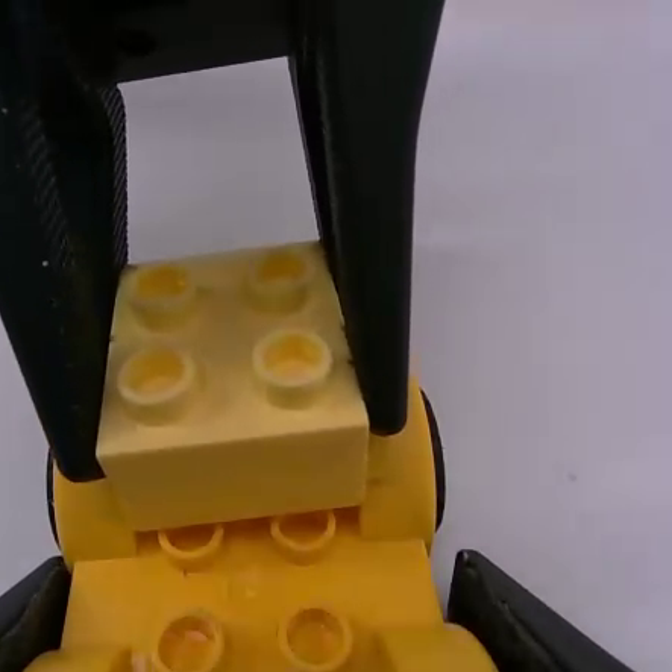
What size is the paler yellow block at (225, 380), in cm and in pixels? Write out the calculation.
Real span ≈ 3.9 cm
Edges: (210, 256), (242, 518)
Span in the image = √((242 - 210)² + (518 - 256)²) = 264 px
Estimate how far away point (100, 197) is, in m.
0.10
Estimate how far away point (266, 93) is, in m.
0.23
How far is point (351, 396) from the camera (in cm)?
7.3
